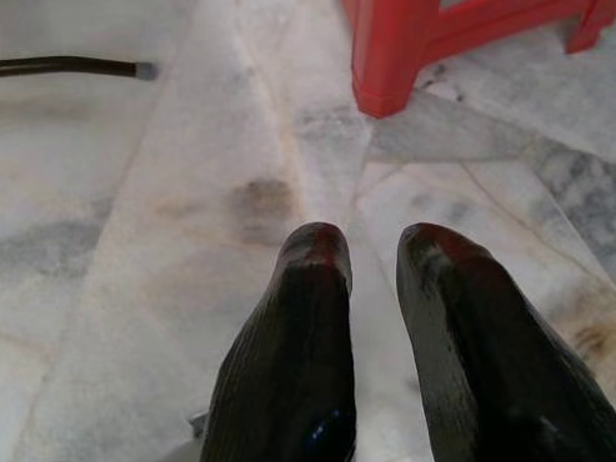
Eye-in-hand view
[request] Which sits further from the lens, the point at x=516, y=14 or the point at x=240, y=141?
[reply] The point at x=240, y=141
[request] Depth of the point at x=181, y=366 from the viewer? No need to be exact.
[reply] 0.67 m
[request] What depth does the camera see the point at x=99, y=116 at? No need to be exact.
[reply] 0.75 m
